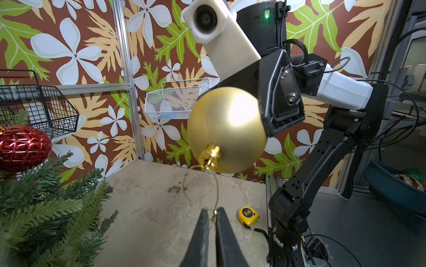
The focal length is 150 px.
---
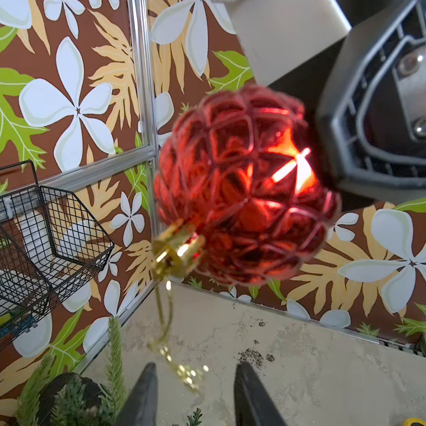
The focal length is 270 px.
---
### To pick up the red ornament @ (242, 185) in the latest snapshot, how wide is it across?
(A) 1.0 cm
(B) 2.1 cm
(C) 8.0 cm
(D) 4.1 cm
(D)

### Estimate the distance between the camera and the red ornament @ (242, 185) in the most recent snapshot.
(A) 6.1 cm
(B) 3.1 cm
(A)

